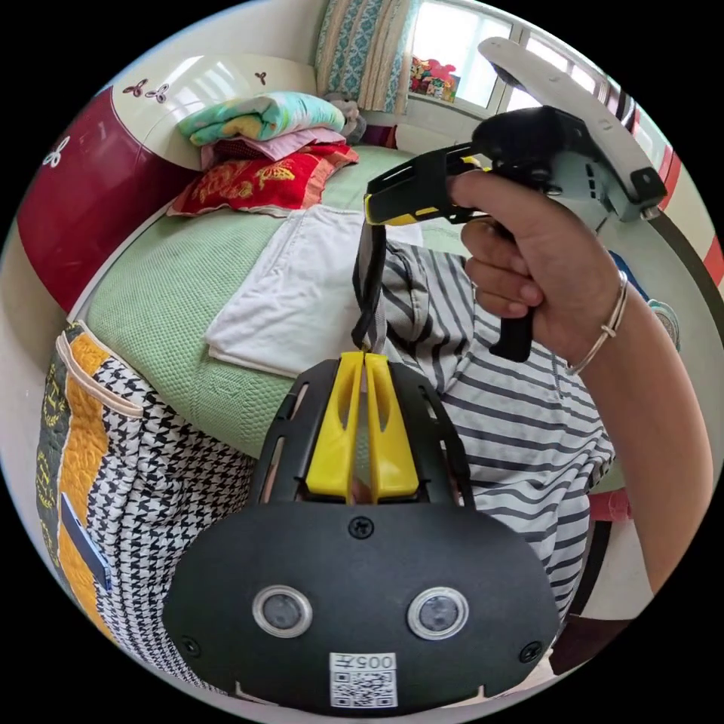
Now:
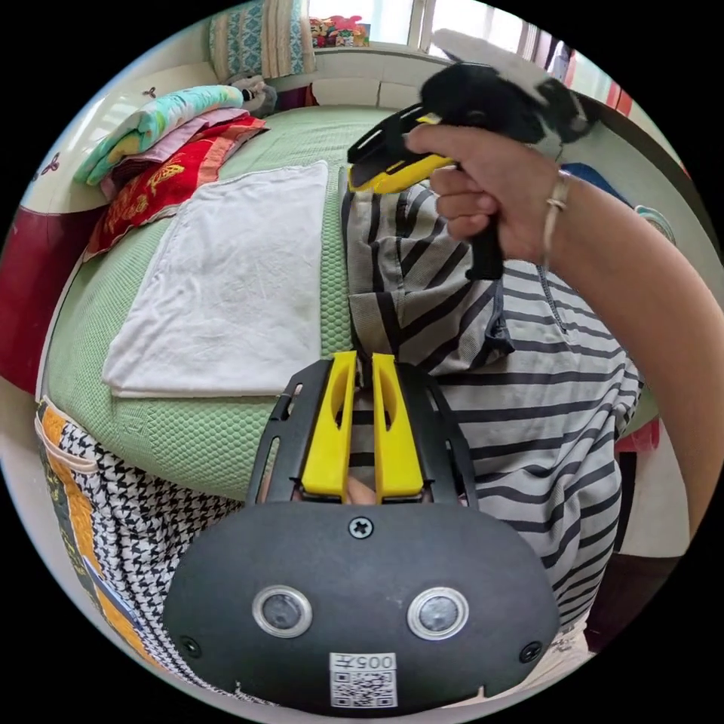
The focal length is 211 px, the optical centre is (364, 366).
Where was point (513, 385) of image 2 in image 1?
[521, 423]
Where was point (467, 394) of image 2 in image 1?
[495, 422]
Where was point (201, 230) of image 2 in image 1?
[321, 248]
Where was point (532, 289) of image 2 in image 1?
[544, 364]
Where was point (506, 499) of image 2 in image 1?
[511, 496]
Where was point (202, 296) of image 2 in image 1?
[325, 306]
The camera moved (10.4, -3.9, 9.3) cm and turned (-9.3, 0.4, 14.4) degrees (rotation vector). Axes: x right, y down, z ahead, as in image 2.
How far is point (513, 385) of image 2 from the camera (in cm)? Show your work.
Same point in image 1: (521, 423)
Lens distortion: too large to triangulate
Depth by eye ≈ 19.1 cm
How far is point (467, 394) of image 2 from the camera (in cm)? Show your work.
Same point in image 1: (495, 422)
Lens distortion: too large to triangulate
Depth by eye ≈ 18.9 cm
